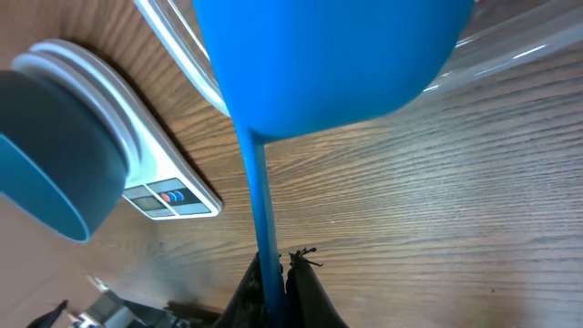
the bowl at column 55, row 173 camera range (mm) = 205
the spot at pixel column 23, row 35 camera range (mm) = 300
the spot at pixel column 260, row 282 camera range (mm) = 70
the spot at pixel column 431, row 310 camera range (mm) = 278
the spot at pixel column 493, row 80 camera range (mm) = 146
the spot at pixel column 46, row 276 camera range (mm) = 885
